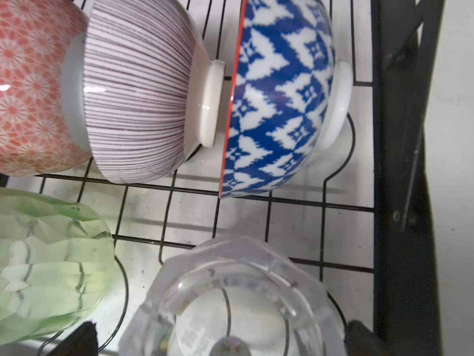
- Want the orange floral bowl seen at (8, 30) closer to the image centre? Push it from which side, left or right?
- Left.
- One statement says the orange floral bowl seen at (8, 30) is right of the image centre; another says it is left. Which should be accepted, the first or the second?
- The second.
